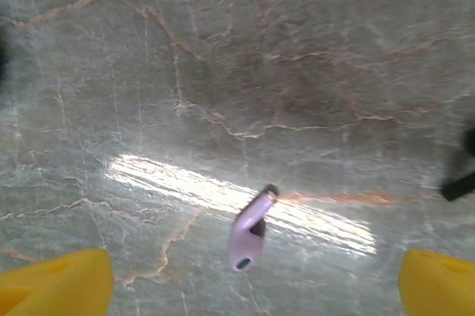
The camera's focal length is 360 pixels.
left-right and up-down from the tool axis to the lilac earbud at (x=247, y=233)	left: 0.3 centimetres, down: 2.6 centimetres
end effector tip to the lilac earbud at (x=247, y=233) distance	4.9 centimetres
